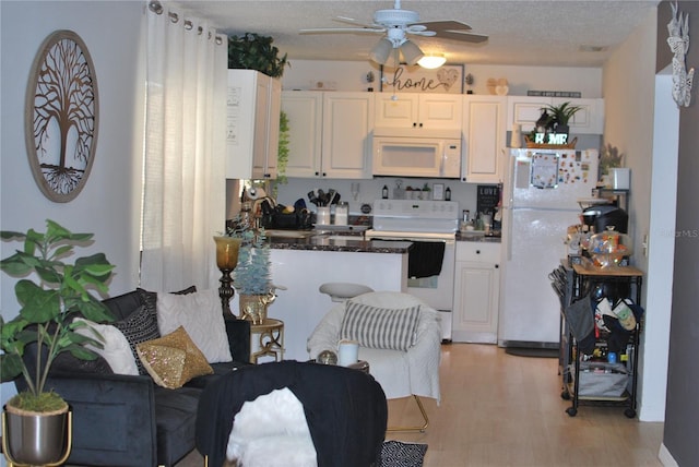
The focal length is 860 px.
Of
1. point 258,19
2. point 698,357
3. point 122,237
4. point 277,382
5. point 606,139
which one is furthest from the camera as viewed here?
point 606,139

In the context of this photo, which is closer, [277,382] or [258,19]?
[277,382]

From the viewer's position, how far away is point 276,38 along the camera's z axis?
7.03 m

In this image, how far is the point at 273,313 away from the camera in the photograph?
6.19m

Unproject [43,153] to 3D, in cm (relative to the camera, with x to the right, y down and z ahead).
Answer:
(-144, -38, 404)

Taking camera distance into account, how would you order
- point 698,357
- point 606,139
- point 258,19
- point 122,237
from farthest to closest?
point 606,139 → point 258,19 → point 122,237 → point 698,357

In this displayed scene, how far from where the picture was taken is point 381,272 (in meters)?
6.00

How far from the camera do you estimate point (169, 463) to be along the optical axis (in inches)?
140

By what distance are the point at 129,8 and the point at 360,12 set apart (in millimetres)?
1546

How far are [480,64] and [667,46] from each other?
3279 millimetres

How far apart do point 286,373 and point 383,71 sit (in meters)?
5.56

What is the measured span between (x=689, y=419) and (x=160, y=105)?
3632 millimetres

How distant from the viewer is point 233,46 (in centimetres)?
673

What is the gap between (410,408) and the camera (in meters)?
5.45

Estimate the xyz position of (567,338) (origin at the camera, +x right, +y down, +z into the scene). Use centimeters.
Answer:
(151, 73, 595)

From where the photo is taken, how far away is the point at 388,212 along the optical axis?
8211mm

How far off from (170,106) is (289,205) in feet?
9.62

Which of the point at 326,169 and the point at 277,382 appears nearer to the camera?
the point at 277,382

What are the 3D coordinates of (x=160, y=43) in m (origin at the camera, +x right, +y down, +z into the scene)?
(-1.22, -1.22, 5.51)

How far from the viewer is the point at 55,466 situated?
3.05 m

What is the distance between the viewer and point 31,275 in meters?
4.07

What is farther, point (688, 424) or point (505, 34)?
point (505, 34)

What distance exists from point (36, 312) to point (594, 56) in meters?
5.73
